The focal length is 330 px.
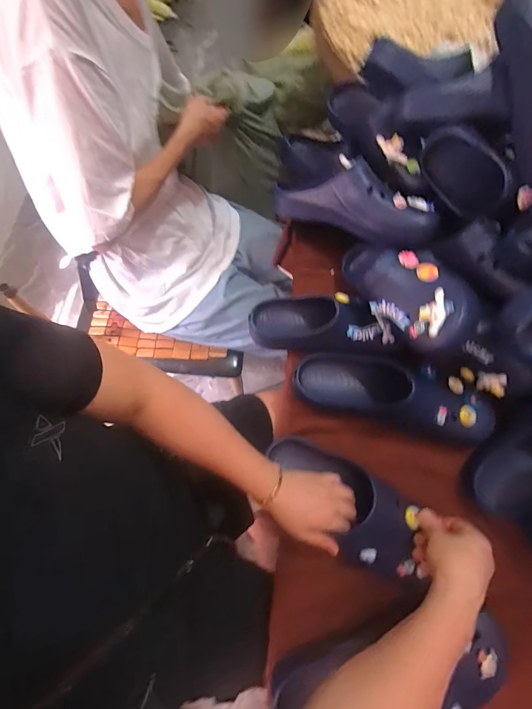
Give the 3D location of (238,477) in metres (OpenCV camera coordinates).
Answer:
(-0.036, 0.157, 0.425)

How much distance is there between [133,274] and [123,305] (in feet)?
0.275

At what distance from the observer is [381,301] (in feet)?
1.586

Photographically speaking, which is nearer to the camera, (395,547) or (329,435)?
(395,547)

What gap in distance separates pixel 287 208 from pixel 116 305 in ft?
1.392

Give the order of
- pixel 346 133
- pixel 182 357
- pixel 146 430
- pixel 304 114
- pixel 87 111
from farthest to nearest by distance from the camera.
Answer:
pixel 304 114, pixel 182 357, pixel 346 133, pixel 87 111, pixel 146 430

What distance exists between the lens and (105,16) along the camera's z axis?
0.443 meters

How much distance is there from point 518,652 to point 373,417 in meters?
0.341

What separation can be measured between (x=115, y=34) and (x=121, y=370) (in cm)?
48.5

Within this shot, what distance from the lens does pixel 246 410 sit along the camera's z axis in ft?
2.058

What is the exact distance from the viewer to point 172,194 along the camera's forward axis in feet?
2.304

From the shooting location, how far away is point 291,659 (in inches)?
16.89

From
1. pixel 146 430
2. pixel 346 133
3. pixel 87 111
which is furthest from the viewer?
pixel 346 133

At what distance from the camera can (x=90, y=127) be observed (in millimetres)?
439

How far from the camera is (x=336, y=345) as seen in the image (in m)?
0.558

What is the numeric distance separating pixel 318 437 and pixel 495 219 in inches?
18.22

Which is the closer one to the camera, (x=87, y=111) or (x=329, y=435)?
(x=87, y=111)

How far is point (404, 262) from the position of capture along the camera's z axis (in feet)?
1.588

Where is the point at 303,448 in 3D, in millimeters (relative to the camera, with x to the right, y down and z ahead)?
(58, 146, 513)

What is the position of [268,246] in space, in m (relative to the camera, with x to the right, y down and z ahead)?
(0.005, -0.262, 0.799)

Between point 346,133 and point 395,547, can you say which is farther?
point 346,133

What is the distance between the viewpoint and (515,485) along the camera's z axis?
0.467 m

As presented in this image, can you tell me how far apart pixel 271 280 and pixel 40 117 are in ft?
1.693
